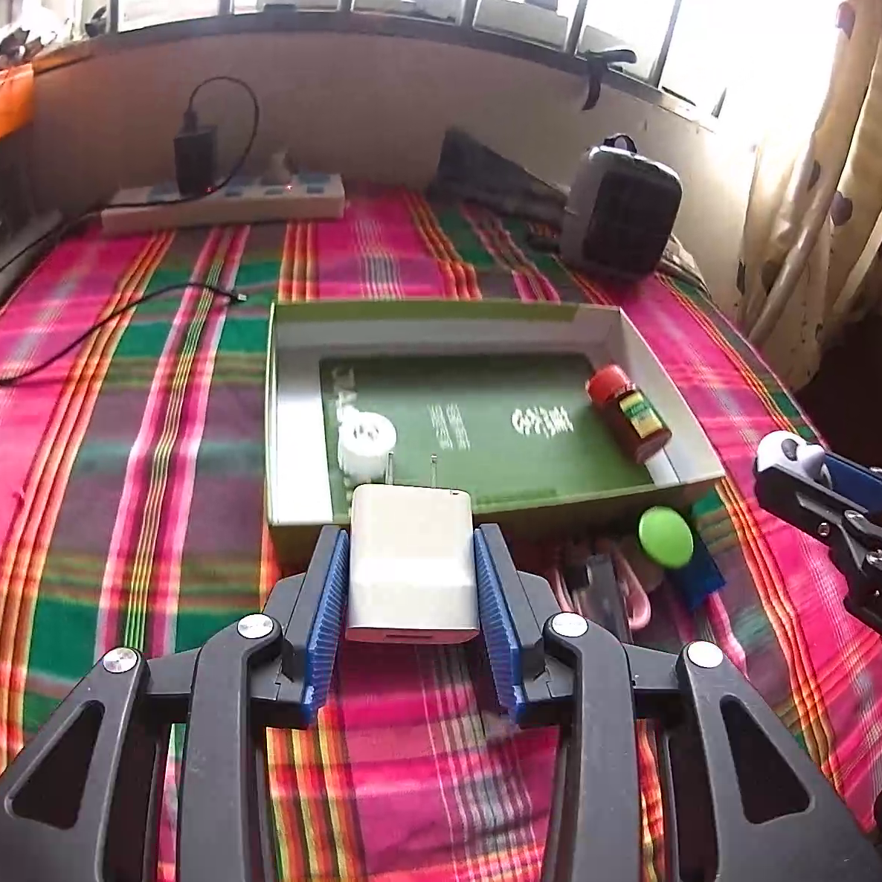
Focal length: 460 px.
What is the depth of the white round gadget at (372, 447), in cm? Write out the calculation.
Real size ≈ 2.6 cm
Opposite edges: (337, 446), (393, 448)
Size in pixels = √((393 - 337)² + (448 - 446)²) = 56 px
Distance = focal length · real size / size in pixels = 460 · 2.6 / 56 = 21.4 cm
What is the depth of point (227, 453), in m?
0.22
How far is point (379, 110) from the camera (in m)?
0.44
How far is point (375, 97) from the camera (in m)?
0.43
